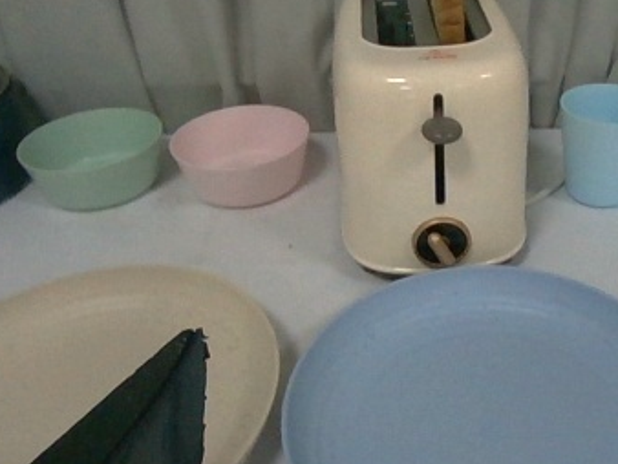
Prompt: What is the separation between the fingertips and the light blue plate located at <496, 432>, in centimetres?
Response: 32.6

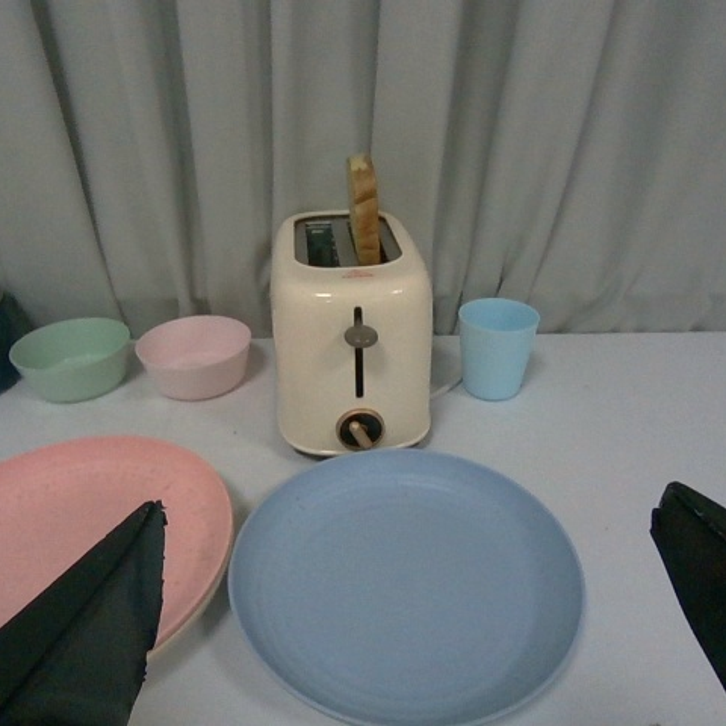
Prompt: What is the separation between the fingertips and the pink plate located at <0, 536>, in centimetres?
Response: 43.9

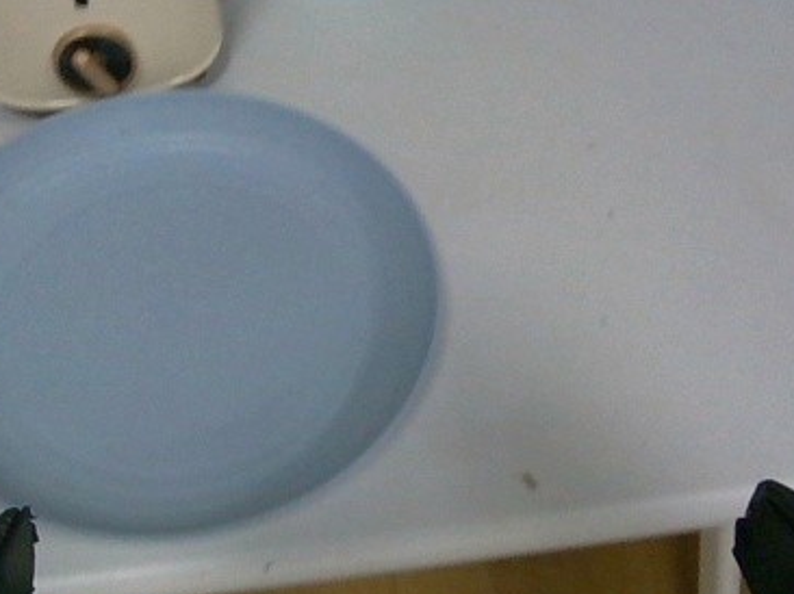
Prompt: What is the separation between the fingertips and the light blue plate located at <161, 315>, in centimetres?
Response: 27.7

